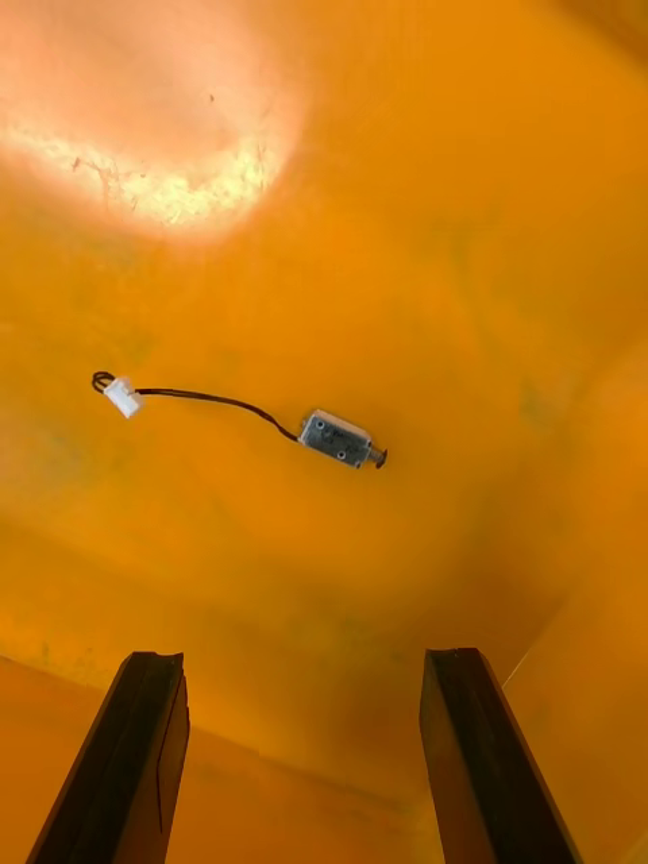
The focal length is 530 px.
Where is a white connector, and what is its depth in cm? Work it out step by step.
Pixel: (122, 394)
Edges: (111, 383), (138, 411)
Size in the image = sqrt((138 - 111)**2 + (411 - 383)**2) = 39 px
True size ~ 1.2 cm
Distance from the camera = focal length * true size / size in the image = 530 * 1.2 / 39 = 16.3 cm
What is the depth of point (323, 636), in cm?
19.4
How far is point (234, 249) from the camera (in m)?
0.156
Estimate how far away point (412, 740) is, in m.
0.208
